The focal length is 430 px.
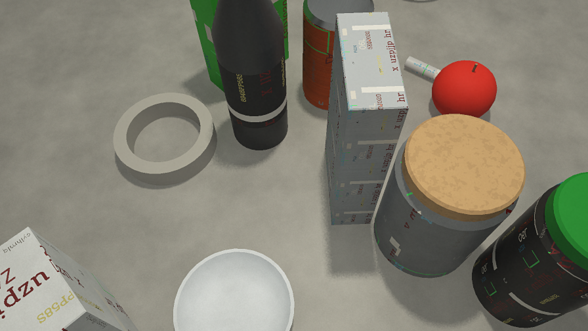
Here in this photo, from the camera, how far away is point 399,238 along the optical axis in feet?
1.137

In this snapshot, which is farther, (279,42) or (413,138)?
(279,42)

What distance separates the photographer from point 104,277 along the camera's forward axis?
1.289 feet

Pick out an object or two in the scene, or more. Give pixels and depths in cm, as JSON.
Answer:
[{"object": "jar", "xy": [447, 194], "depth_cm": 28.3}, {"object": "box", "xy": [362, 114], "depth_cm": 26.9}, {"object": "battery", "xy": [421, 68], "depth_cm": 50.3}]

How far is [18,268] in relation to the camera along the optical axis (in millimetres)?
268

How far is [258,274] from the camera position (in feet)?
1.260

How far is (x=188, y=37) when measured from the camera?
0.553 meters

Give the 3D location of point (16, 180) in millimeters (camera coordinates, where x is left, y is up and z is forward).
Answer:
(286, -16, 447)

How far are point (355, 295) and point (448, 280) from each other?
85 mm

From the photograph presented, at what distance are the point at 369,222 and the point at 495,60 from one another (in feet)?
0.899

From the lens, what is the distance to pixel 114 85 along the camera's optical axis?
1.680 ft

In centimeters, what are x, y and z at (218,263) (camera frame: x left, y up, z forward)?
(6.6, -8.7, 38.3)

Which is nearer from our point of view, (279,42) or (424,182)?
(424,182)

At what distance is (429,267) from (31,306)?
0.286m

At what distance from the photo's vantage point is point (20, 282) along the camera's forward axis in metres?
0.264

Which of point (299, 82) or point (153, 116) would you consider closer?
point (153, 116)

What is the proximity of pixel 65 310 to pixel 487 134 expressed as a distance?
29.7 centimetres

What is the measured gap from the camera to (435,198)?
0.282 m
